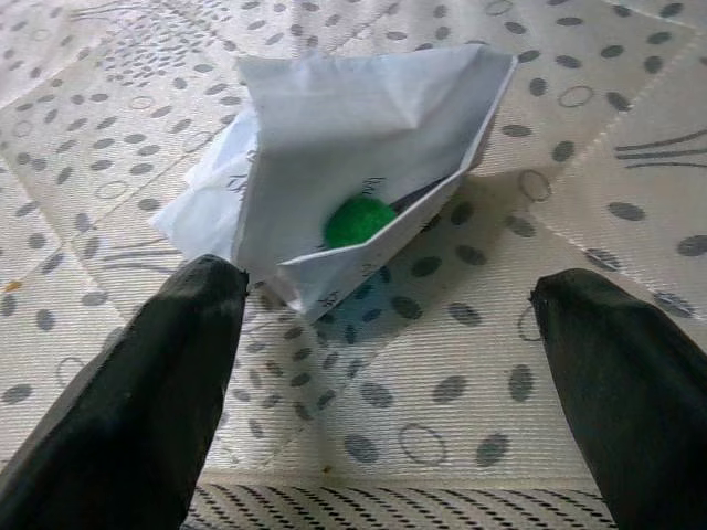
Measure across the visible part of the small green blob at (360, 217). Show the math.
Real size ≈ 1.9 cm
Edges: (325, 245), (381, 201)
Size in pixels = √((381 − 325)² + (245 − 201)²) = 71 px
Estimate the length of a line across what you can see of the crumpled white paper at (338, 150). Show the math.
Real size ≈ 5.1 cm
Edges: (253, 105), (440, 206)
Size in pixels = √((440 − 253)² + (206 − 105)²) = 213 px
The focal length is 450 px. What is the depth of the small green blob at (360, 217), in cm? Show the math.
Distance from the camera = focal length × real size / size in pixels = 450 × 1.9 / 71 = 12.0 cm
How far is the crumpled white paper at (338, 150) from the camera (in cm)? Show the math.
Distance from the camera = focal length × real size / size in pixels = 450 × 5.1 / 213 = 10.8 cm
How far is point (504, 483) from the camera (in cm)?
8.7
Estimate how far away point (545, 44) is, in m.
0.147
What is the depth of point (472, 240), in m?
0.118
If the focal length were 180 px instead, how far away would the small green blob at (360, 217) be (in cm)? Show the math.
Distance from the camera = focal length × real size / size in pixels = 180 × 1.9 / 71 = 4.8 cm
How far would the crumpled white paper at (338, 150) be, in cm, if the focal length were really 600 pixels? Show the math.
Distance from the camera = focal length × real size / size in pixels = 600 × 5.1 / 213 = 14.4 cm
